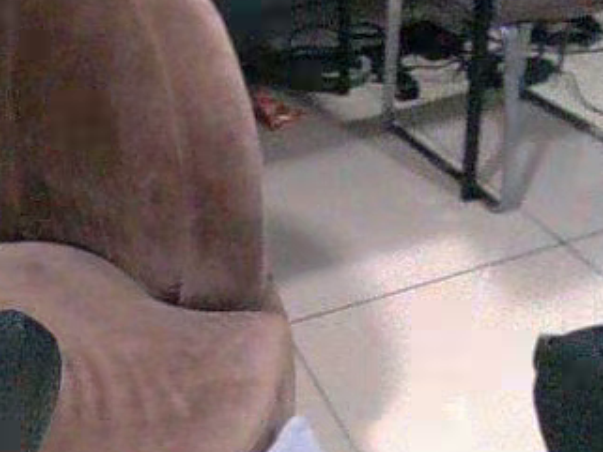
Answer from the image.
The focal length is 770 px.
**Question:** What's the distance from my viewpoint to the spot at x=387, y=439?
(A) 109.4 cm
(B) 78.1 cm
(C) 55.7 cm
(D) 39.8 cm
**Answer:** (A)

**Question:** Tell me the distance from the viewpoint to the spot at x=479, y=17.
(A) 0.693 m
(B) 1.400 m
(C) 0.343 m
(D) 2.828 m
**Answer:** (B)

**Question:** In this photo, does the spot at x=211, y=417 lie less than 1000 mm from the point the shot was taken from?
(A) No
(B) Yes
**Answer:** (B)

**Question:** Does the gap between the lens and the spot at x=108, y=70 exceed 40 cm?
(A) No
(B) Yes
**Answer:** (B)

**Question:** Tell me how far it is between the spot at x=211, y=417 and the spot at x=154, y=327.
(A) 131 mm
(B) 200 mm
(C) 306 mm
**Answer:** (A)

